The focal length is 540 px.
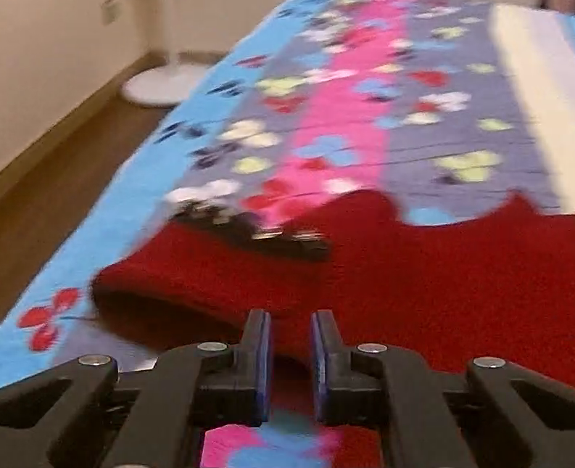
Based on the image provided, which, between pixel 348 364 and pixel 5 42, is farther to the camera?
pixel 5 42

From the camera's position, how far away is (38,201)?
1450 mm

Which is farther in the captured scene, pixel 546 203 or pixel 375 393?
pixel 546 203

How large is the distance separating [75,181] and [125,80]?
2.213 ft

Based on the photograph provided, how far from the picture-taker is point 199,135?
701 millimetres

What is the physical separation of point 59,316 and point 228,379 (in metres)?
0.376

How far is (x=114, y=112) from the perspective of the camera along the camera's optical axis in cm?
188.5

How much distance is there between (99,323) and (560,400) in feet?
1.302

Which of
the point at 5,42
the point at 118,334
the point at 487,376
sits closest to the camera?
the point at 487,376

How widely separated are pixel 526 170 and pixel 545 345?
33.8 centimetres

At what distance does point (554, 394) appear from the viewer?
81mm

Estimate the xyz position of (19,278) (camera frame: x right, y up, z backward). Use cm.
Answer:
(-65.5, -11.8, -121.1)

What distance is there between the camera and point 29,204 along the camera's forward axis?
143.2 cm

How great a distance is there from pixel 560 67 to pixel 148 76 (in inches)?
62.40

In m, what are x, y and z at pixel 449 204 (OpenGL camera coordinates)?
(0.179, 0.031, -0.580)

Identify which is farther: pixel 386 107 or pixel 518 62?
pixel 518 62

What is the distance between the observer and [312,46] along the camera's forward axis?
100.3 centimetres

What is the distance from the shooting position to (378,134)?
71.3 cm

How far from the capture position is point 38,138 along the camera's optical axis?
156.9 cm

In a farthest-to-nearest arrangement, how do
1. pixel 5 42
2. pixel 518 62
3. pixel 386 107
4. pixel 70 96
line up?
pixel 70 96
pixel 5 42
pixel 518 62
pixel 386 107

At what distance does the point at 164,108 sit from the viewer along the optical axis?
1.924 metres

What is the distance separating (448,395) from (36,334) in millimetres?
401

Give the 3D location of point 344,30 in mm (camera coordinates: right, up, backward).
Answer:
(123, 435, -1098)
